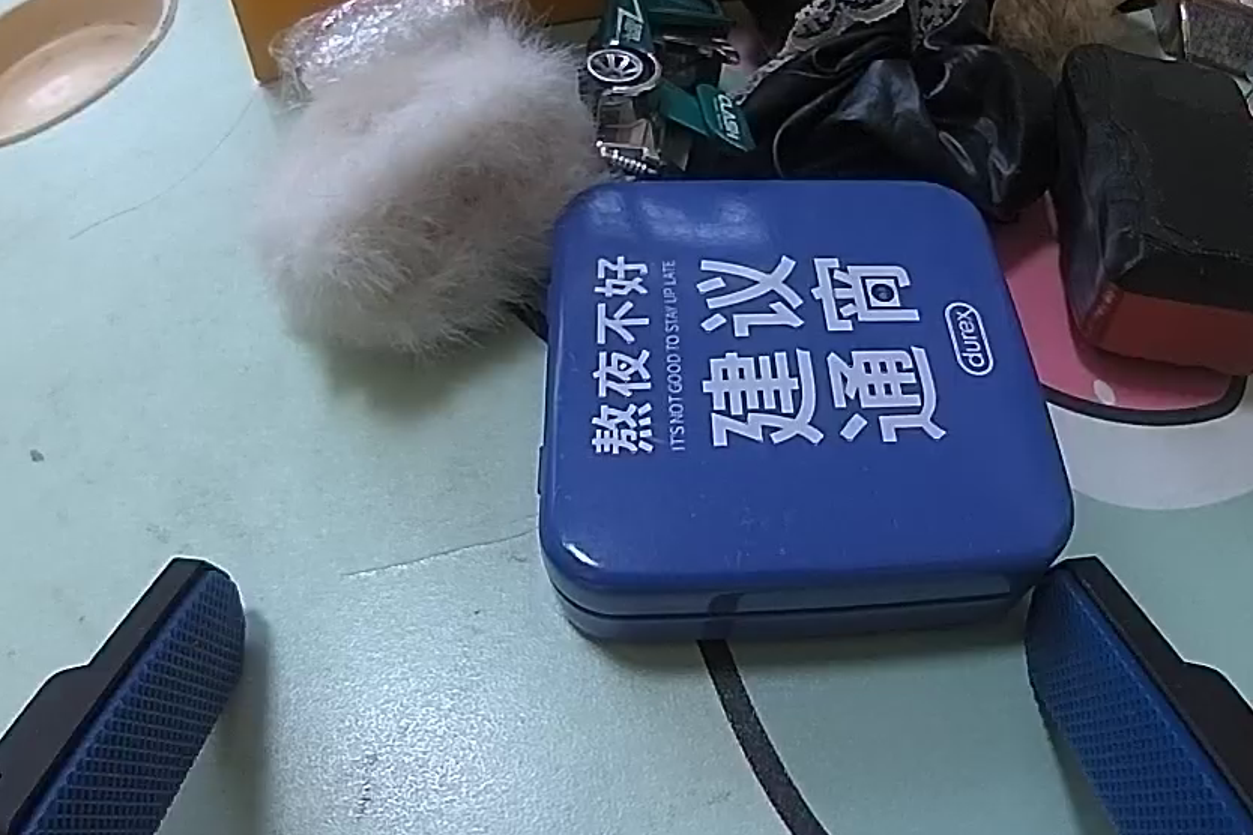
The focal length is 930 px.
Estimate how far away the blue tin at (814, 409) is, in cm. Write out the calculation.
Real size ≈ 6.4 cm
Edges: (546, 409), (1046, 409)
Size in the image = 1046 − 546 = 500 px
Distance = focal length × real size ÷ size in the image = 930 × 6.4 ÷ 500 = 11.9 cm
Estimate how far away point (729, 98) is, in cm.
15.9
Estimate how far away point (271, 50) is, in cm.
18.4
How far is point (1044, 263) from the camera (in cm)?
15.6
